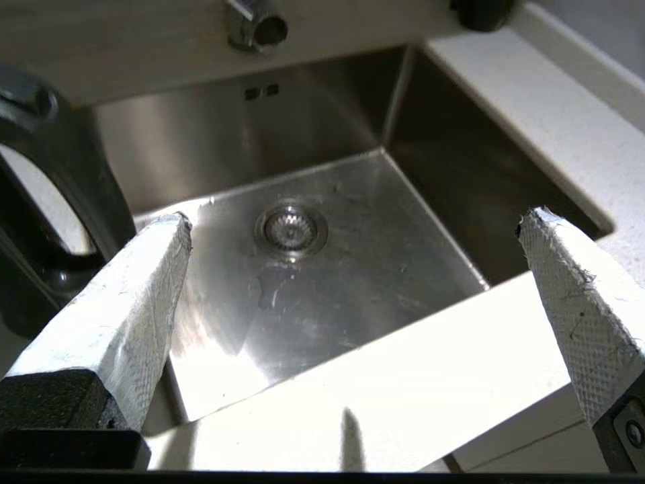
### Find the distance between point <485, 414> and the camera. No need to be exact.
33 centimeters

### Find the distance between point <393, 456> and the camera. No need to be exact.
31 centimeters

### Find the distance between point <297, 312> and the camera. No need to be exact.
63 centimeters

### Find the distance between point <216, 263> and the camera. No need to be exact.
65 centimeters

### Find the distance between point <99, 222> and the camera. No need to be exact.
23 centimeters

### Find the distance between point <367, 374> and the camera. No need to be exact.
34 centimeters

